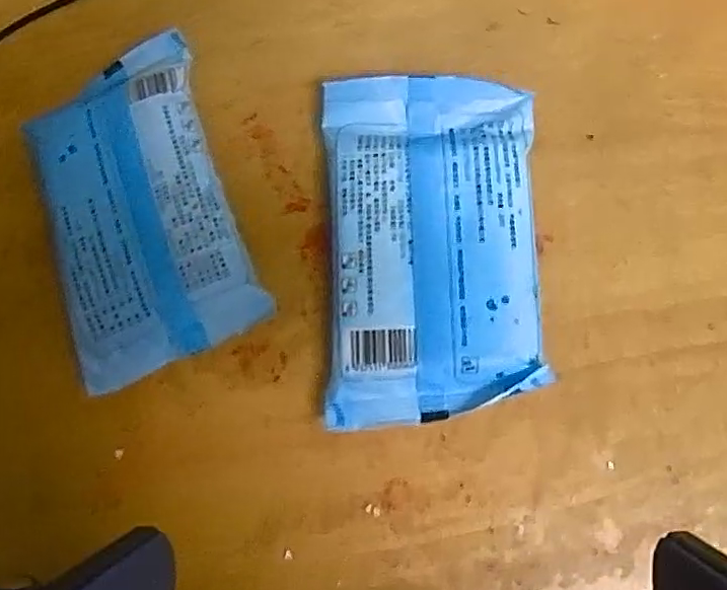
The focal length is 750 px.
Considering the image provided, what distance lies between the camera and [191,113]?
27.5 centimetres

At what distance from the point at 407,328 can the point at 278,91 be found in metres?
0.112

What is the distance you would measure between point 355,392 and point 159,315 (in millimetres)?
74

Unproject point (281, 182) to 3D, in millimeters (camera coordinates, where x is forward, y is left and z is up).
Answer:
(285, 31, 43)

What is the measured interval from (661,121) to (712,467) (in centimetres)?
13.9

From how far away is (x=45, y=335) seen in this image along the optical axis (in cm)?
27.8

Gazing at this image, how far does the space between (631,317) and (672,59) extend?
0.115 meters

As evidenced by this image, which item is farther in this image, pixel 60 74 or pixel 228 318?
pixel 60 74

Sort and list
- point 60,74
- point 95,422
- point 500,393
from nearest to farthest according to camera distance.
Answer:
point 500,393, point 95,422, point 60,74

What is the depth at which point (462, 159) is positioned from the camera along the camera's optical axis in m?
0.267

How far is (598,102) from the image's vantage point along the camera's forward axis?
11.25 inches

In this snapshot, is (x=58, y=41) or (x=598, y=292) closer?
(x=598, y=292)

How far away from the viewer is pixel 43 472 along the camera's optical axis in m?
0.267

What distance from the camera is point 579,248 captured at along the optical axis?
27.4 cm

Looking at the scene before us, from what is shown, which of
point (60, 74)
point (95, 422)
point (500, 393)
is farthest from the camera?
point (60, 74)

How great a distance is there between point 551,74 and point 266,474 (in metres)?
0.191

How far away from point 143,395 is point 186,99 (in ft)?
0.369

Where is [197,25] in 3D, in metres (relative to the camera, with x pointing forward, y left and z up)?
(0.302, 0.071, 0.115)

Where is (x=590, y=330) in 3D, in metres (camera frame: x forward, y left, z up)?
(0.268, -0.083, -0.013)

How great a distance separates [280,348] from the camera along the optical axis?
272 mm

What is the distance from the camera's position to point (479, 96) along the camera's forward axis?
0.896ft

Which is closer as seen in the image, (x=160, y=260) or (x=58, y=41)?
(x=160, y=260)

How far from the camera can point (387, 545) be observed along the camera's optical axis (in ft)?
0.840
